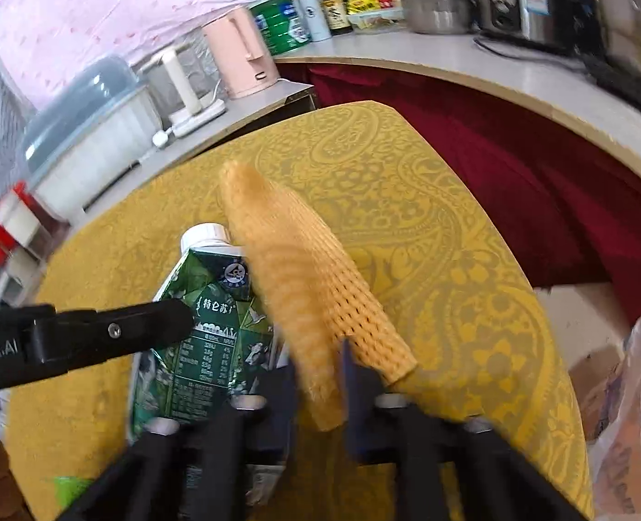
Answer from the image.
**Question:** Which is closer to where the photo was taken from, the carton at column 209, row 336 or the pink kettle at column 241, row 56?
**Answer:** The carton.

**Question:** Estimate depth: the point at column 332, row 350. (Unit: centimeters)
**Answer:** 11 cm.

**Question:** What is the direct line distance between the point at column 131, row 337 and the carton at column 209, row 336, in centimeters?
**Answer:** 4 cm.

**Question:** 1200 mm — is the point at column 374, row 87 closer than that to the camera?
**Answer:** Yes.

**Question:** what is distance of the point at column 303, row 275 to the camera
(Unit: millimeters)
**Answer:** 119 mm.

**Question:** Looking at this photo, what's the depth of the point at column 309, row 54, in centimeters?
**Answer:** 53 cm.

